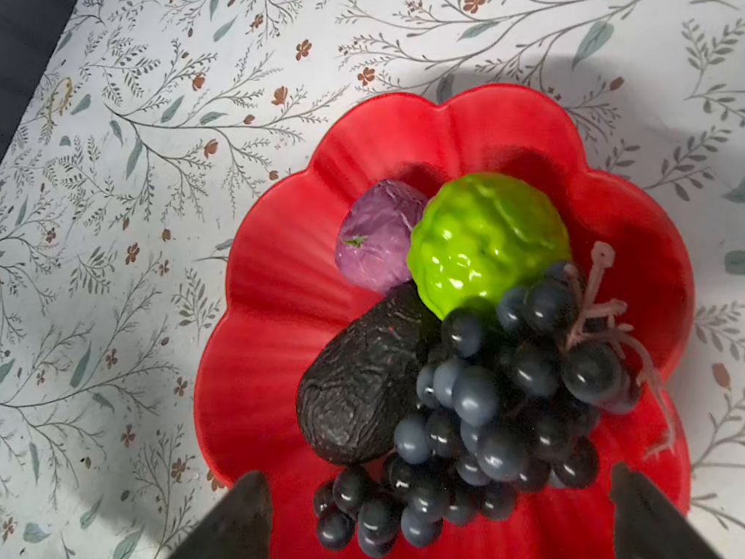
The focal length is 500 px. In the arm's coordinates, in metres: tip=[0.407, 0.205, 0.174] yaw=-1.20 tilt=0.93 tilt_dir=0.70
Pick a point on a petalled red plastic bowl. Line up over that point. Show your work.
Petalled red plastic bowl: pixel (283, 323)
Spot straight below the gripper: (556, 470)
Offset right in the image ≈ -0.160 m
Offset up in the image ≈ 0.071 m
Image right, in the arm's axes = (cos(yaw), sin(yaw)) = (cos(-1.20), sin(-1.20)) = (0.362, -0.932)
Image up, in the arm's axes = (-sin(yaw), cos(yaw)) = (0.932, 0.362)
Move = offset right * image right + offset up * image up = -0.160 * (0.362, -0.932) + 0.071 * (0.932, 0.362) = (0.008, 0.175) m
New position = tip + move = (0.407, 0.205) + (0.008, 0.175) = (0.415, 0.380) m
Length of the move = sqrt(0.008^2 + 0.175^2) = 0.175 m
Lined up before moving (within 0.02 m)? 0.175 >= 0.02, so no
